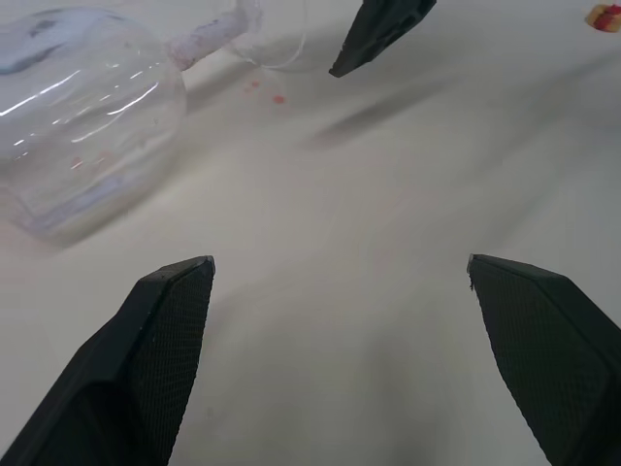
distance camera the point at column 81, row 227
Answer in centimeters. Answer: About 17.0 cm
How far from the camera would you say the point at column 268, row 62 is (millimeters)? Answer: About 255 mm
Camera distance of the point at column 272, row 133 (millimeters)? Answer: About 216 mm
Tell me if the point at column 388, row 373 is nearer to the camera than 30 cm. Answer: Yep
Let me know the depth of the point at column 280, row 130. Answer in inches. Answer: About 8.6 in
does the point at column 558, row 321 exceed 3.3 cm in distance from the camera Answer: Yep
